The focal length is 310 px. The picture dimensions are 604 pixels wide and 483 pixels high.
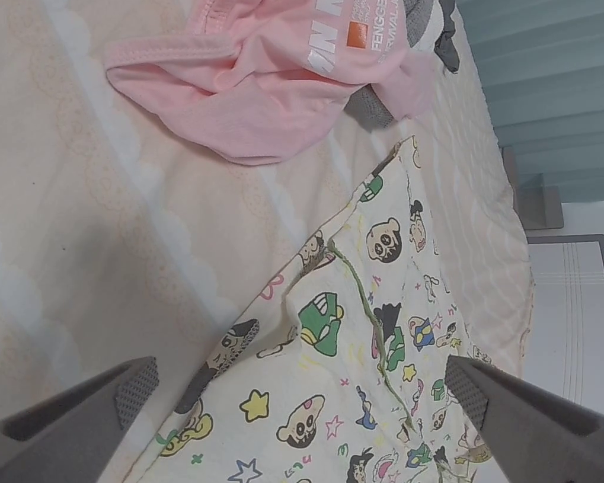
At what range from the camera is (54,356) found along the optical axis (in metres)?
0.106

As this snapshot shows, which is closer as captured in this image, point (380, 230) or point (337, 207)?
point (337, 207)

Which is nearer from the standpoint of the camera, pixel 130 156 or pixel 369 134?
pixel 130 156

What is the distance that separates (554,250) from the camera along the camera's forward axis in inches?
45.24

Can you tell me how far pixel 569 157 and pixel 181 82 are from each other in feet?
6.009

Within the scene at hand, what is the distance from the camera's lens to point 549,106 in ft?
3.576

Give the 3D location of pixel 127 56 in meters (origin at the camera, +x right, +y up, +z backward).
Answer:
(-0.081, 0.084, -0.113)

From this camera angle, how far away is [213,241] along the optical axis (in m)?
0.167

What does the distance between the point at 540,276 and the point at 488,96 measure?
2.815 ft

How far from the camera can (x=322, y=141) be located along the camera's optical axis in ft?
0.764

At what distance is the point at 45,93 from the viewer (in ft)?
0.325

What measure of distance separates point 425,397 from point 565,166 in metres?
1.617

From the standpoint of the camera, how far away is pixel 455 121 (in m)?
0.567

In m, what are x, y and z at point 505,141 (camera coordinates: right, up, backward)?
(1.078, 0.505, -1.378)

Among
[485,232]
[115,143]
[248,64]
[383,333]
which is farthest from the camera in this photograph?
[485,232]

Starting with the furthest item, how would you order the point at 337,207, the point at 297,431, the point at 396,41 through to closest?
the point at 337,207 > the point at 297,431 > the point at 396,41

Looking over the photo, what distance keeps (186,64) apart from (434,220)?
0.391 metres

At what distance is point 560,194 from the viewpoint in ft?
4.471

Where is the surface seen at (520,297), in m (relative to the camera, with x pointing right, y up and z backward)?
(0.587, -0.160, -0.721)

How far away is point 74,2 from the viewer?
100mm

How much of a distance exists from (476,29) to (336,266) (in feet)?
4.663

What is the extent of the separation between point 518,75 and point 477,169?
84.7cm

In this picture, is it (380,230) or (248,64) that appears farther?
(380,230)
